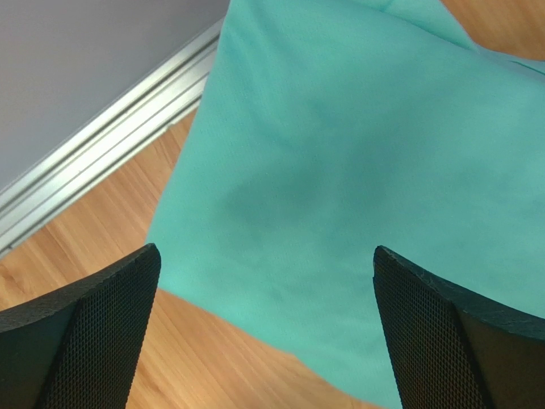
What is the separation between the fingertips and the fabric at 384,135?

around 10.4 centimetres

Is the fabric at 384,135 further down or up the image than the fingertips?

up

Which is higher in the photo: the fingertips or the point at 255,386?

the fingertips

